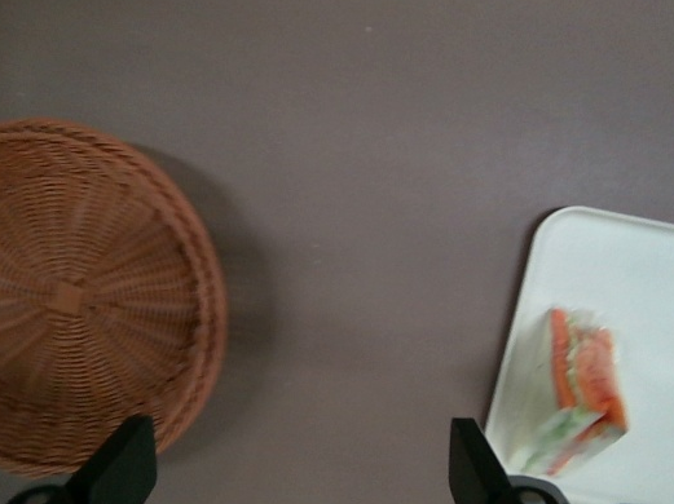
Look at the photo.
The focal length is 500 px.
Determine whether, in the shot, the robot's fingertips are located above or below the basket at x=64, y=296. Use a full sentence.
In the shot, the robot's fingertips are below the basket at x=64, y=296.

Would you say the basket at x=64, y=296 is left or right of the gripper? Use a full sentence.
To center on the basket at x=64, y=296, the arm must translate left.

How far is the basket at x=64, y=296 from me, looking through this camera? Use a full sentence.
From the viewpoint of this photo, the basket at x=64, y=296 is 43.4 cm away.

